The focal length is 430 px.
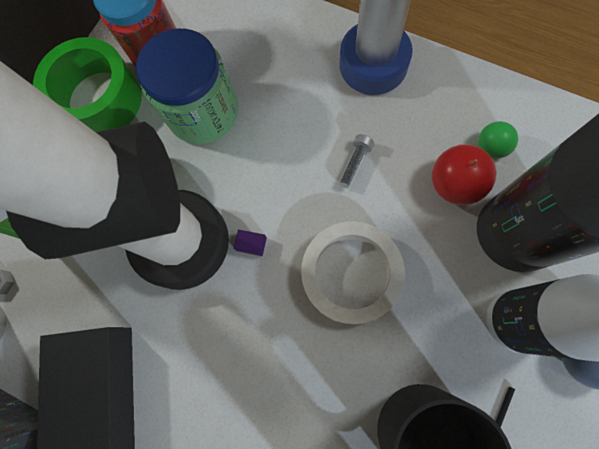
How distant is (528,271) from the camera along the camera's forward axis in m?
0.442

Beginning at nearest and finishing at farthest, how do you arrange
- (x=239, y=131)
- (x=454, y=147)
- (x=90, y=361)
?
1. (x=90, y=361)
2. (x=454, y=147)
3. (x=239, y=131)

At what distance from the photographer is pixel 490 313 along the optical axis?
0.431 meters

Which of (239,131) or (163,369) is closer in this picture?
(163,369)

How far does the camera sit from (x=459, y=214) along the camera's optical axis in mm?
468

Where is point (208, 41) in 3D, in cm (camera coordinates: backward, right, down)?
(-42.4, -9.0, -18.1)

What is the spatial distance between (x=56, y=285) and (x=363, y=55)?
42.3cm

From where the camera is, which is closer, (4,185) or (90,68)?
(4,185)

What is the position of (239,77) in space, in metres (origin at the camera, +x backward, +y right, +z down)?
(-0.525, -0.073, -0.180)

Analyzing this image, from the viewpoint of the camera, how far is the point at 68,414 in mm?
391

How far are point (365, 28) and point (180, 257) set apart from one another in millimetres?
293

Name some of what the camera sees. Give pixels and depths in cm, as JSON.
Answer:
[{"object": "jar", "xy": [187, 85], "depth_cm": 41.2}, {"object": "bolt", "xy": [356, 158], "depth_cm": 47.2}]

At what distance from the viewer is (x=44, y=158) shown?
0.196m

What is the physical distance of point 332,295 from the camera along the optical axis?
0.454 m

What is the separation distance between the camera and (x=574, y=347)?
305 millimetres

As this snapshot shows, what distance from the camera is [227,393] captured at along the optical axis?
1.432 ft

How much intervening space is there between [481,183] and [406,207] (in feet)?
0.273

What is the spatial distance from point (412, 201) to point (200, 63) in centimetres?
26.3
